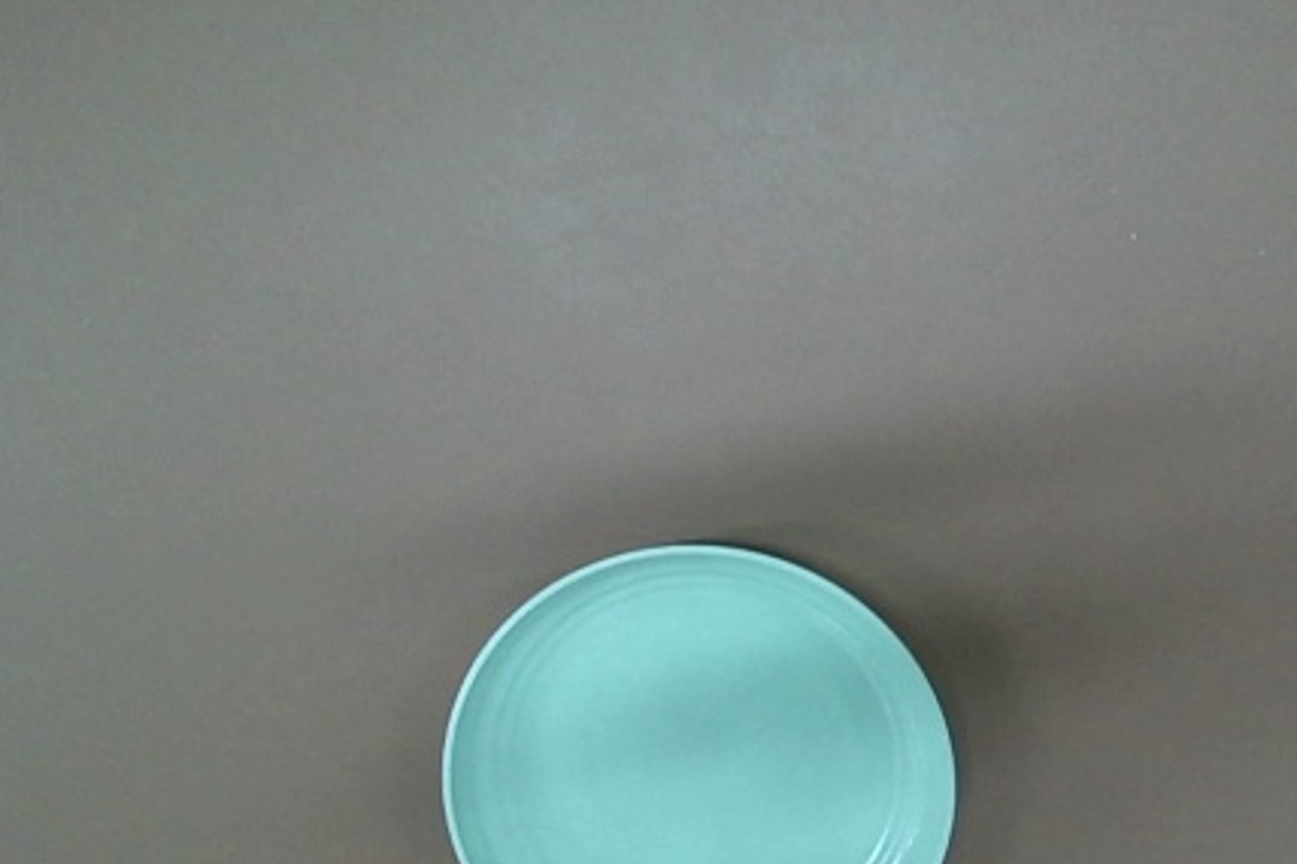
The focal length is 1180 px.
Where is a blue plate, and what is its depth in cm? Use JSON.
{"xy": [704, 783], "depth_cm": 47.4}
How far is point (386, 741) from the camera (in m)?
0.472
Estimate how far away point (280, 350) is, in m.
0.435
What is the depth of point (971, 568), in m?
0.460
